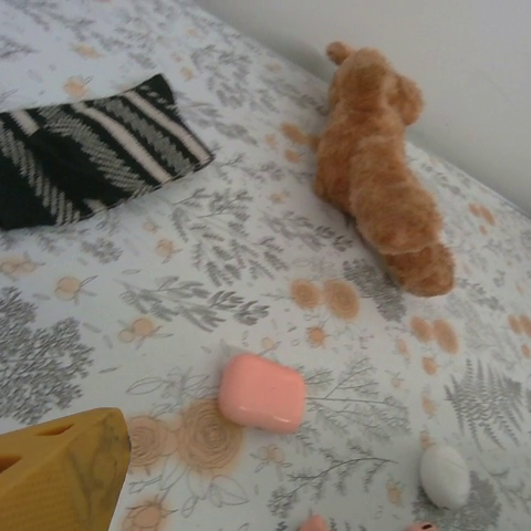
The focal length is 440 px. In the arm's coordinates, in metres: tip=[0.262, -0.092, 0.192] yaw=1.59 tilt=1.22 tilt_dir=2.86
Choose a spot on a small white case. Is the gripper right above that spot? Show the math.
Small white case: at (445, 476)
Spot straight below the gripper: (100, 526)
Offset right in the picture ≈ 0.242 m
Offset up in the picture ≈ 0.051 m
Picture right, in the arm's axes = (cos(yaw), sin(yaw)) = (cos(1.59), sin(1.59)) = (-0.019, 1.000)
Picture up, in the arm's axes = (-sin(yaw), cos(yaw)) = (-1.000, -0.019)
Move = offset right · picture right + offset up · picture up = 0.242 · (-0.019, 1.000) + 0.051 · (-1.000, -0.019) = (-0.056, 0.241) m
Target = tip + move = (0.262, -0.092) + (-0.056, 0.241) = (0.206, 0.149) m
Distance to move = √((-0.056)² + 0.241²) = 0.247 m
Lined up (within 0.02 m)? 0.247 ≥ 0.02, so no
